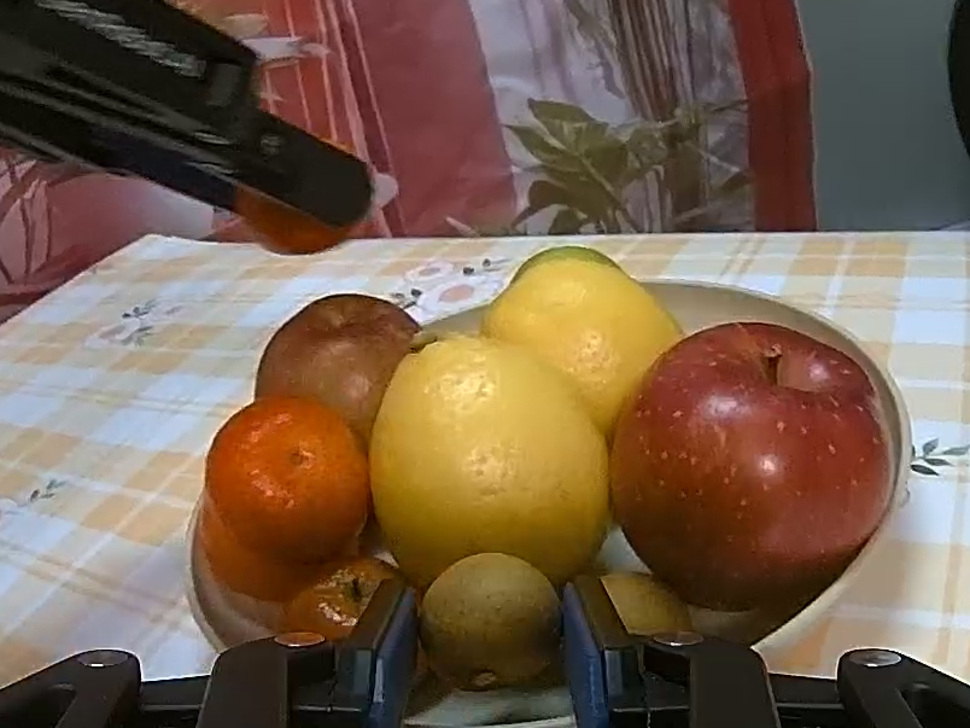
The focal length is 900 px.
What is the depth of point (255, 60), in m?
0.164
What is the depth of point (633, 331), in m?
0.228
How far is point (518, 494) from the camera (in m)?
0.183
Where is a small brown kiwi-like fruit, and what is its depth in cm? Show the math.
Position in the image: (491, 622)
Opposite edges: (488, 553), (492, 689)
Size in pixels = √((492 − 488)² + (689 − 553)²) = 136 px
Real size ≈ 2.3 cm
Distance from the camera = focal length × real size ÷ size in pixels = 900 × 2.3 ÷ 136 = 15.2 cm
